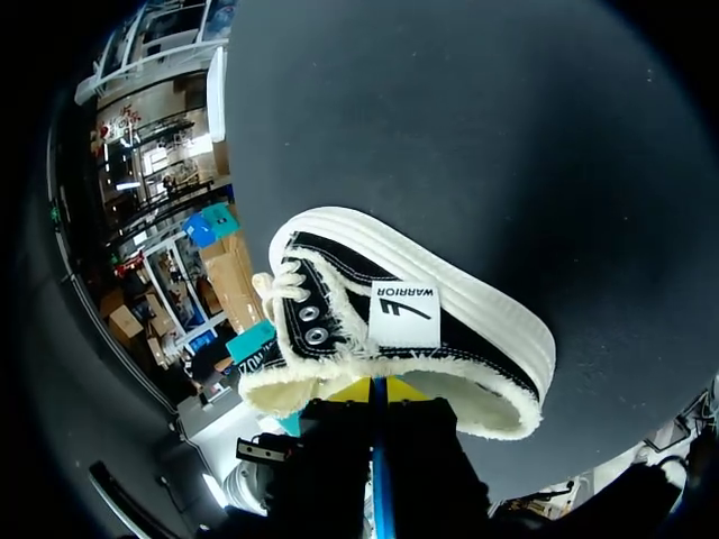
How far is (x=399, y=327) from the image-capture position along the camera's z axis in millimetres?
110

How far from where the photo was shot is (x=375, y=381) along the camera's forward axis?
104 millimetres

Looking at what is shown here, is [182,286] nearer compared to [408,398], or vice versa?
[408,398]

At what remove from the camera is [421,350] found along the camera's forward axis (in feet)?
0.337

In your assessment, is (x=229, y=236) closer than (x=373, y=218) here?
No

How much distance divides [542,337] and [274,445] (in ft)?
0.664

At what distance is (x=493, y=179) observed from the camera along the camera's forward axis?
0.099 metres

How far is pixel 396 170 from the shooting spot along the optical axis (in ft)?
0.447

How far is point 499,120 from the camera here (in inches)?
3.16

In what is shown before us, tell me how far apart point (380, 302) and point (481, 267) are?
6.3 centimetres

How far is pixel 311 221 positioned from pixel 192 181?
3867 millimetres

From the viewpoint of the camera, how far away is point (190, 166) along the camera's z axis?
93.24 inches

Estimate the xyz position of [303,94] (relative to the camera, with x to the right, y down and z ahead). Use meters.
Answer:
(-0.063, -0.171, 0.151)

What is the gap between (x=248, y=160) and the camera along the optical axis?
0.281 metres

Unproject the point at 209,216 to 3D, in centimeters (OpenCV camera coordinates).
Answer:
(-104.3, -44.4, 117.2)

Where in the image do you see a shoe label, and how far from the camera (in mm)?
[402, 313], 114 mm

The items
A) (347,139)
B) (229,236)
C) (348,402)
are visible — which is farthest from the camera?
(229,236)

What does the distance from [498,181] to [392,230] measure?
0.262 ft
